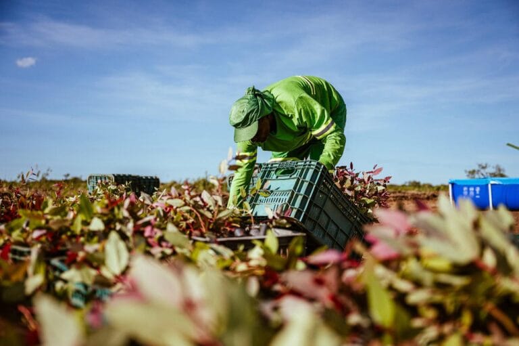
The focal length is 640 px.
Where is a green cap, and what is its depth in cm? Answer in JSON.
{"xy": [249, 113], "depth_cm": 317.6}
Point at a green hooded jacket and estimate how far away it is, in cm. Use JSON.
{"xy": [297, 127], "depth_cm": 340.2}
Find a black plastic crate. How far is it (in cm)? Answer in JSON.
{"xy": [309, 202], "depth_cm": 253.0}
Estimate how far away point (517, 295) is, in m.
1.545
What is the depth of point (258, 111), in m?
3.190
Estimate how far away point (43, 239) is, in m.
1.933
